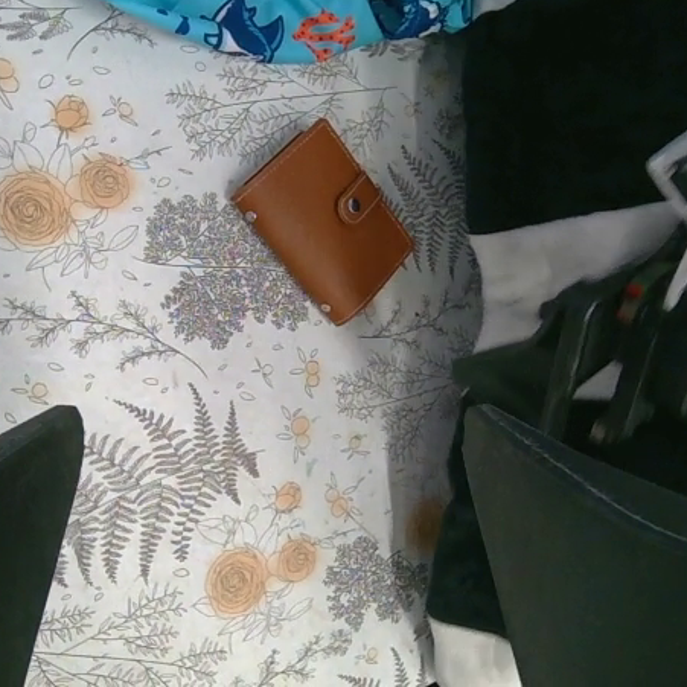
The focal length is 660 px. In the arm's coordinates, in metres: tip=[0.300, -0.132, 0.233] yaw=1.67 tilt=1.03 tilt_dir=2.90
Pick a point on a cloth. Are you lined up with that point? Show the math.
Cloth: at (270, 8)
Where the gripper would land, going straight down: (71, 389)
Offset right in the picture ≈ 0.107 m
Offset up in the picture ≈ 0.229 m
Picture right, in the arm's axes = (cos(yaw), sin(yaw)) = (cos(1.67), sin(1.67)) = (-0.099, 0.995)
Picture up, in the arm's axes = (-sin(yaw), cos(yaw)) = (-0.995, -0.099)
Move = offset right × picture right + offset up × picture up = 0.107 × (-0.099, 0.995) + 0.229 × (-0.995, -0.099) = (-0.238, 0.084) m
Goal = tip + move = (0.300, -0.132) + (-0.238, 0.084) = (0.062, -0.048) m
Distance to move = √((-0.238)² + 0.084²) = 0.252 m
Lined up (within 0.02 m)? 0.252 ≥ 0.02, so no
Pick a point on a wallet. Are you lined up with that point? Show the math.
Wallet: at (311, 200)
Where the gripper would land, going straight down: (71, 389)
Offset right in the picture ≈ 0.132 m
Offset up in the picture ≈ 0.112 m
Picture right, in the arm's axes = (cos(yaw), sin(yaw)) = (cos(1.67), sin(1.67)) = (-0.099, 0.995)
Picture up, in the arm's axes = (-sin(yaw), cos(yaw)) = (-0.995, -0.099)
Move = offset right × picture right + offset up × picture up = 0.132 × (-0.099, 0.995) + 0.112 × (-0.995, -0.099) = (-0.125, 0.120) m
Goal = tip + move = (0.300, -0.132) + (-0.125, 0.120) = (0.175, -0.012) m
Distance to move = √((-0.125)² + 0.120²) = 0.173 m
Lined up (within 0.02 m)? 0.173 ≥ 0.02, so no
